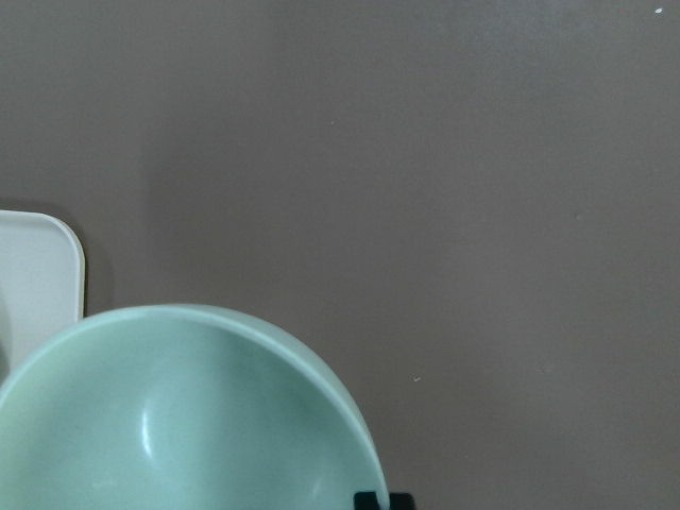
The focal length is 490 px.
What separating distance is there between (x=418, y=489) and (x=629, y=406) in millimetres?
139

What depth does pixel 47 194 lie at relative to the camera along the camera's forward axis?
1.154 ft

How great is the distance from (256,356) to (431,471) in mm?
172

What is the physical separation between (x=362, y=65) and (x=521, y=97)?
0.322ft

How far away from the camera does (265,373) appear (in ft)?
0.679

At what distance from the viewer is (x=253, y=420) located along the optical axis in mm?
205

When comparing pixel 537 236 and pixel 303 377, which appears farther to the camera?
pixel 537 236

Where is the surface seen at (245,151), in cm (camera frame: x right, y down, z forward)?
(-6.2, -6.7, 32.4)

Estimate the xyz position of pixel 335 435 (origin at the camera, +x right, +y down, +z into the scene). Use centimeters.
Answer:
(-0.2, 7.5, 20.2)

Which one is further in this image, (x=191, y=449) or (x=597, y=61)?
(x=597, y=61)

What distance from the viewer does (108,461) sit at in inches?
7.62

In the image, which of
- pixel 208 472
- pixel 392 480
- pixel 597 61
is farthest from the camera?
pixel 392 480

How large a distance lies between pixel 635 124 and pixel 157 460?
304 mm

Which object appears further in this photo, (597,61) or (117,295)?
(117,295)

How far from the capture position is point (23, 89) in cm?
35.0

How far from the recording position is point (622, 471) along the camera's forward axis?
29.4 centimetres

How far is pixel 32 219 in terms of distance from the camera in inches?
13.82

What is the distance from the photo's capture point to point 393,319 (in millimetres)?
313

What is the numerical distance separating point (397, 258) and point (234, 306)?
115 mm

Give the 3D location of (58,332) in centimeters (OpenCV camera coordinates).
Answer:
(-20.4, 5.7, 35.6)

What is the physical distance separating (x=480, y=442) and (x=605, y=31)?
0.843ft

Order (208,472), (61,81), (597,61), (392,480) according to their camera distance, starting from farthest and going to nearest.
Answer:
(61,81), (392,480), (597,61), (208,472)

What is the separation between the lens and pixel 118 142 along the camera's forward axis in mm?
340
